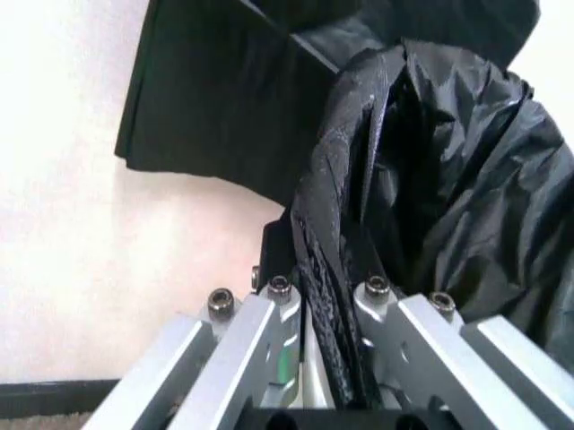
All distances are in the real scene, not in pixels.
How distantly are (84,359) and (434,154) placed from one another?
44.1cm

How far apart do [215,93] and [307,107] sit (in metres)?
0.09

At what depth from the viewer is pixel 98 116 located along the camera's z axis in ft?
0.79

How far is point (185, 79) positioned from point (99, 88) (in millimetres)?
83

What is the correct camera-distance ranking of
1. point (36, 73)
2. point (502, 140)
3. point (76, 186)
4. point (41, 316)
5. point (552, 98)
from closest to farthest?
point (502, 140) < point (36, 73) < point (76, 186) < point (41, 316) < point (552, 98)

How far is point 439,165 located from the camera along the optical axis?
15.4 centimetres

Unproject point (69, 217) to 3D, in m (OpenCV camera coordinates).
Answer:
(-0.207, 0.000, 0.275)

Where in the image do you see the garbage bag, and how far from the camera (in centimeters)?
(466,188), 16.3 centimeters

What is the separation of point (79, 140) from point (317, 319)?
0.25m

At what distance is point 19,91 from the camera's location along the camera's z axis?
216 millimetres

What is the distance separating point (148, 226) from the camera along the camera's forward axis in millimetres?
310

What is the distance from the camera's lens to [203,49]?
0.659 feet

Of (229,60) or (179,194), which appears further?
(179,194)

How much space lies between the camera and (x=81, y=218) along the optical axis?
28.0cm

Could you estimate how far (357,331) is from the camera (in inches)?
3.51

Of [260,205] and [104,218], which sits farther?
[260,205]

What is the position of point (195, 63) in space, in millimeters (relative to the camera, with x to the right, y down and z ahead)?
(-64, -81, 203)

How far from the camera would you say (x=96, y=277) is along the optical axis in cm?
31.9
